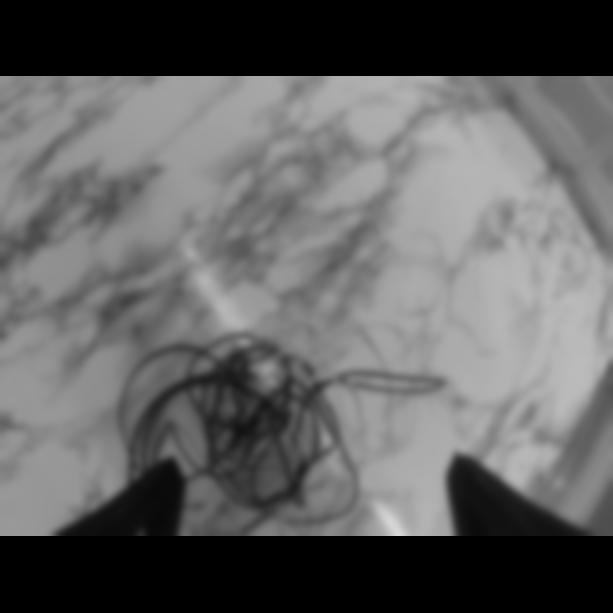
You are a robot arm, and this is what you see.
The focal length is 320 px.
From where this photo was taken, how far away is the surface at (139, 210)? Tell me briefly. Depth: 0.186 m.
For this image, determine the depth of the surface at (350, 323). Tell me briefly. Roughly 0.200 m from the viewpoint.
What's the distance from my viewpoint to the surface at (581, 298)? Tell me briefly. It's roughly 0.256 m from the lens.
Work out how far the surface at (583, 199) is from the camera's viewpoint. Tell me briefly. I'd estimate 0.277 m.
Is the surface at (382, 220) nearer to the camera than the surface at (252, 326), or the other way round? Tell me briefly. Pretty sure it's the surface at (252, 326).
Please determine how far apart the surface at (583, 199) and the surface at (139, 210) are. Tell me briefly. Best guess: 0.451 m.
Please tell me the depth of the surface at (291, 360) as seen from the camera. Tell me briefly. The camera is 0.189 m from the surface at (291, 360).
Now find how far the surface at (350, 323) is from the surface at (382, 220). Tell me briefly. I get 0.078 m.
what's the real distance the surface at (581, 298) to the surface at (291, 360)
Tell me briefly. I get 0.301 m.
